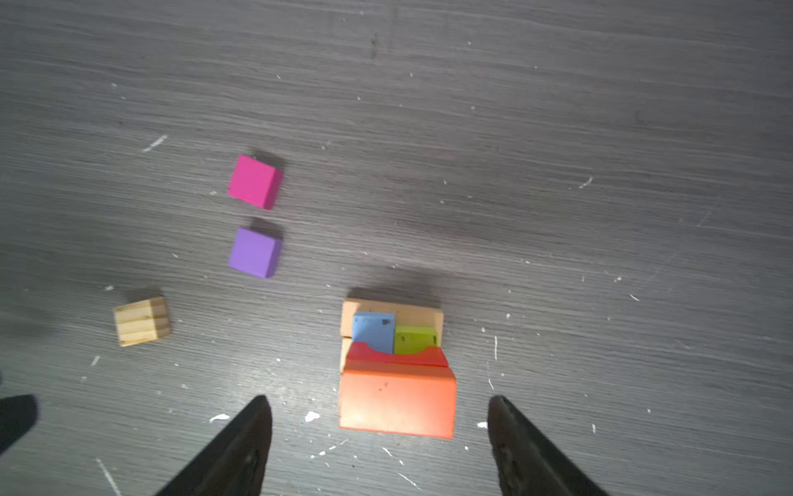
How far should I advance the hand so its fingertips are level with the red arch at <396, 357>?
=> Roughly 5.8cm.
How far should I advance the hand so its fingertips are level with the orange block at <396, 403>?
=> Roughly 3.2cm.
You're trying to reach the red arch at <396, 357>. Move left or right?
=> My answer: right.
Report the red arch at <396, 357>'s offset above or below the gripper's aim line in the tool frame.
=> Move the gripper 4.0cm down.
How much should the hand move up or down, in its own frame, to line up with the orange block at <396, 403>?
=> Shift 4.3cm down.
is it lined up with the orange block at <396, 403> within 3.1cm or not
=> no
